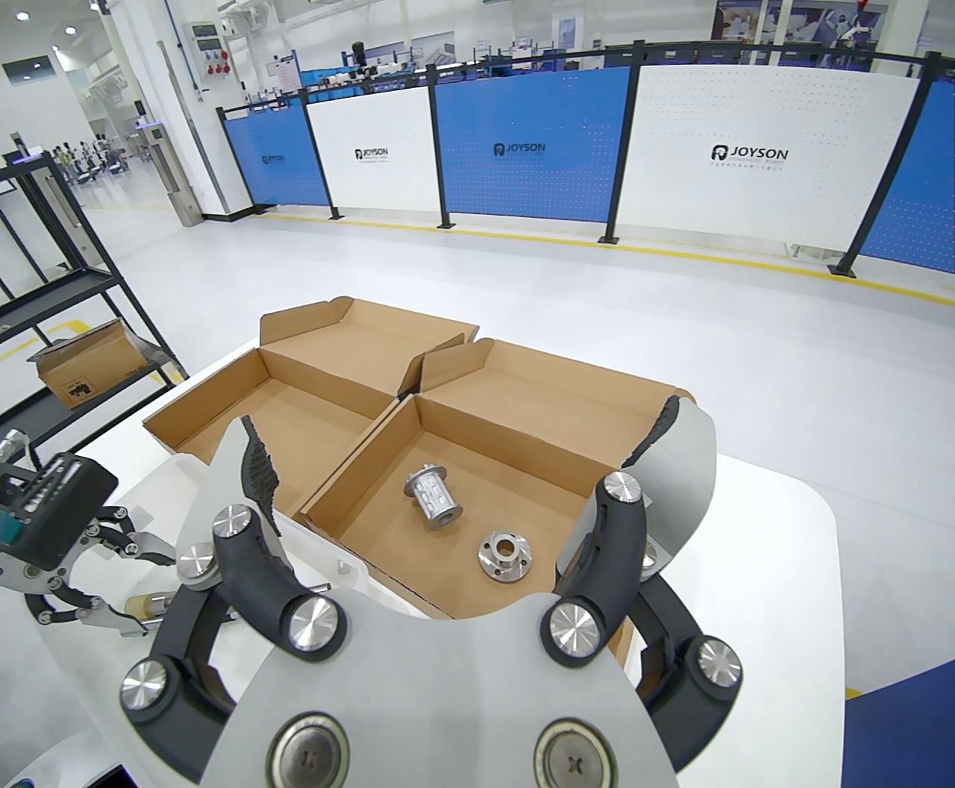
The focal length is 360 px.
**If I pad the canvas so the cardboard box near (80, 368) ends up centred, which side needs no padding, left or right?**
Right

**Which half of the photo would a careless crop have to discard to lose the cardboard box near (80, 368), right or left?**
Left

